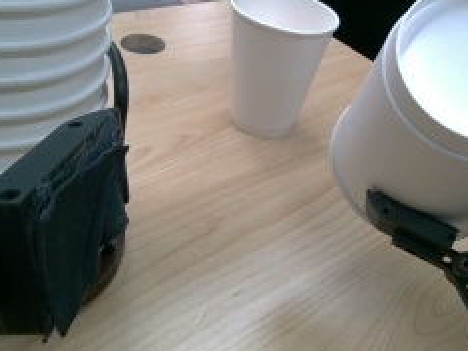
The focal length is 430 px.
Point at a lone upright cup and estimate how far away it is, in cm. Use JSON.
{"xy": [277, 58], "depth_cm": 33.3}
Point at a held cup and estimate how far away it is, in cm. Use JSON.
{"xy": [451, 102], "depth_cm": 15.1}
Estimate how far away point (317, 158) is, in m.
0.378
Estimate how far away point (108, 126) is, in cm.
9.1
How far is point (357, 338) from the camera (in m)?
0.249
